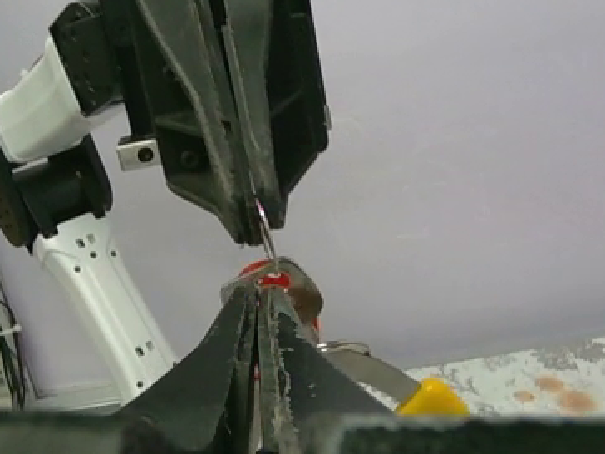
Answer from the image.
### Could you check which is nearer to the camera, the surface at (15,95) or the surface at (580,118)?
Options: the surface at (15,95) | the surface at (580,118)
the surface at (15,95)

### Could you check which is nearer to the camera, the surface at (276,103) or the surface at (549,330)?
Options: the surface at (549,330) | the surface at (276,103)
the surface at (276,103)

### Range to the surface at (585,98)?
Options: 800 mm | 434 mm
800 mm

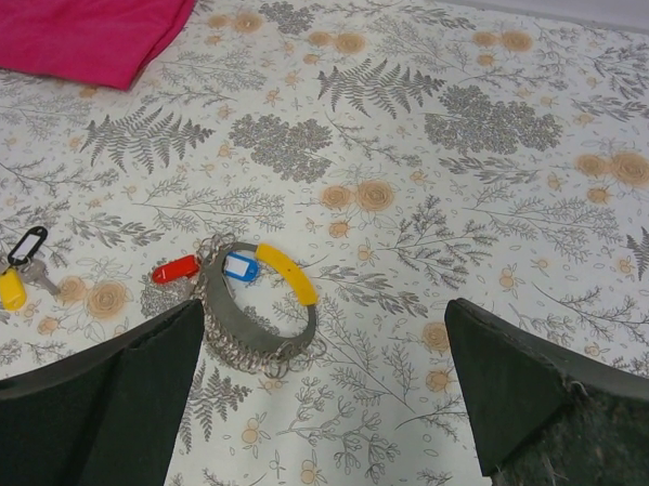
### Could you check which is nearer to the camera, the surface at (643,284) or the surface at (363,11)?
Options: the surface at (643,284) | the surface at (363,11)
the surface at (643,284)

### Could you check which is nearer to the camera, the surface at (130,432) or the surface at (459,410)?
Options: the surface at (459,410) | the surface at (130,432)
the surface at (130,432)

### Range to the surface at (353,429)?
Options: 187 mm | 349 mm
349 mm

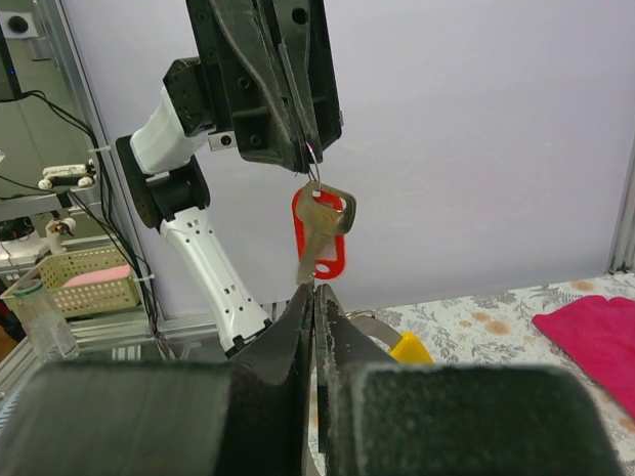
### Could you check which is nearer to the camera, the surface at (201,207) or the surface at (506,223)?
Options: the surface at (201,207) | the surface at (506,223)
the surface at (201,207)

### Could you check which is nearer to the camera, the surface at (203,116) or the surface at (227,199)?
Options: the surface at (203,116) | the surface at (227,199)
the surface at (203,116)

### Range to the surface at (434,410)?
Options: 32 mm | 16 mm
32 mm

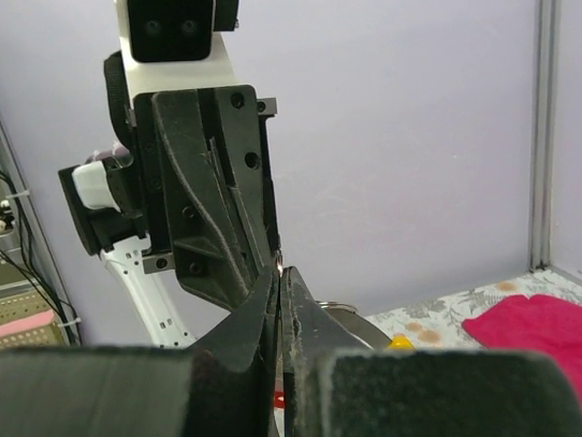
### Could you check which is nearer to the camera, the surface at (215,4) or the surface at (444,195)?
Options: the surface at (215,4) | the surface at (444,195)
the surface at (215,4)

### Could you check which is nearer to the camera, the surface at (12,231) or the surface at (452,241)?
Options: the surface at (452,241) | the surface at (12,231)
the surface at (12,231)

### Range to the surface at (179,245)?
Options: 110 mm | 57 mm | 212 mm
212 mm

